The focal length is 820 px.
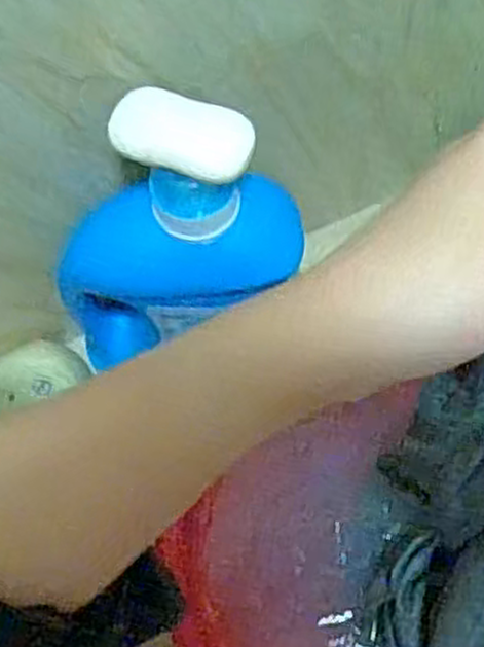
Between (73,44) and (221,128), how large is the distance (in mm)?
98

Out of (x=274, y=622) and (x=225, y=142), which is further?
(x=274, y=622)

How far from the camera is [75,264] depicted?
649 mm

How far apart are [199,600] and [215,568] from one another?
0.083 feet

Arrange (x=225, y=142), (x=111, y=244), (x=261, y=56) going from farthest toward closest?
(x=111, y=244) > (x=261, y=56) > (x=225, y=142)

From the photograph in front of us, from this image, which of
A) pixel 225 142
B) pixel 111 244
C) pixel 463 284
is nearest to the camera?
pixel 463 284

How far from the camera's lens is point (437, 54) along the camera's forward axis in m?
0.669

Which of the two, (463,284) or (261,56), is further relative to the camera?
(261,56)

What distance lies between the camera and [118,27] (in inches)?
19.84

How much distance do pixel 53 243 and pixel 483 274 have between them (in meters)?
0.471

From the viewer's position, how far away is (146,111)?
0.512m

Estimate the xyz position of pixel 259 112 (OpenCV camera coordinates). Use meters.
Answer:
(0.013, -0.155, 0.628)

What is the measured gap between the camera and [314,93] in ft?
2.101

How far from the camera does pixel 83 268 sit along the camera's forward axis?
2.137 feet

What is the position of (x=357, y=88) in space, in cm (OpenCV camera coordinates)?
(9.0, -18.0, 65.6)

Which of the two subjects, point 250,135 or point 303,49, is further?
point 303,49

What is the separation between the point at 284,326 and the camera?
21.6cm

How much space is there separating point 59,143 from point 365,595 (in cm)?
39.6

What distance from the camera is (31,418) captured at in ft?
0.697

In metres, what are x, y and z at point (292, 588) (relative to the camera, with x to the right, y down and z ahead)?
(0.038, 0.201, 0.607)

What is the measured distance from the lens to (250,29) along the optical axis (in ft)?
1.821

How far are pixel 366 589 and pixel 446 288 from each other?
0.453 meters

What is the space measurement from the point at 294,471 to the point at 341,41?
31.4cm
